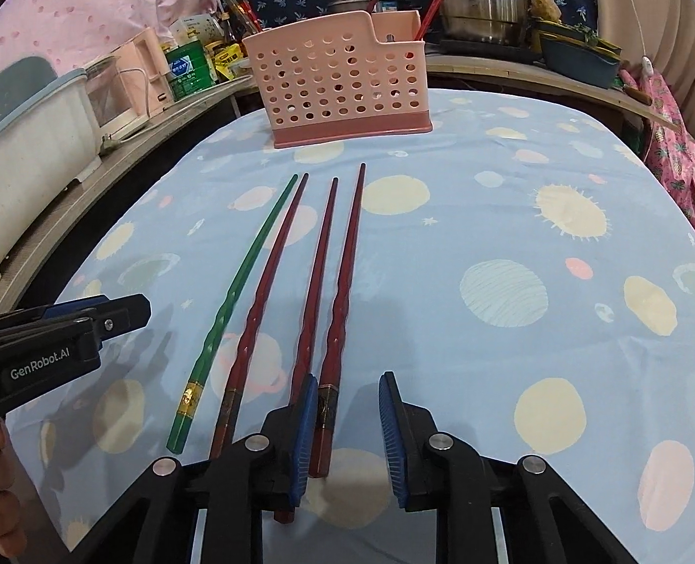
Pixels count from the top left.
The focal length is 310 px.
> So how far away from us is the pink perforated utensil holder at pixel x=343, y=82 in this picture? Answer in a sentence.
Relative to the camera, the pink perforated utensil holder at pixel x=343, y=82 sits at a depth of 10.7 inches.
> Looking at this photo, what's the depth of the surface at x=332, y=340? Answer in a sentence.
The camera is separated from the surface at x=332, y=340 by 5.8 inches.
> If I'm looking through this camera, how far away is the surface at x=576, y=322? Answer in a sentence.
The distance between the lens and the surface at x=576, y=322 is 5.0 inches.
